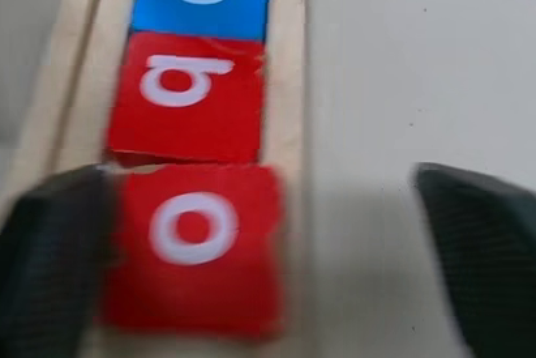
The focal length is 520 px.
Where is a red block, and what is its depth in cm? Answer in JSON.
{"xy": [196, 271], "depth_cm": 8.7}
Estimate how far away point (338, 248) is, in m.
0.102
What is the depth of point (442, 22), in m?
0.133
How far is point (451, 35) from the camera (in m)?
0.131
